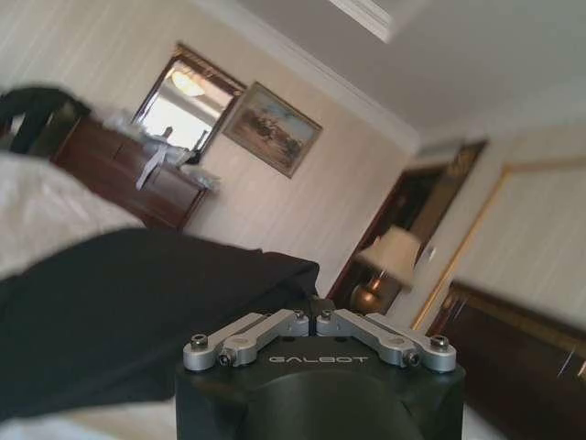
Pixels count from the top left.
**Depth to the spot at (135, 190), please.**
Around 9.6 ft.

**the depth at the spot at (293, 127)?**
Around 11.7 ft.

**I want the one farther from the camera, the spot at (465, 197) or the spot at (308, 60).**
The spot at (308, 60).

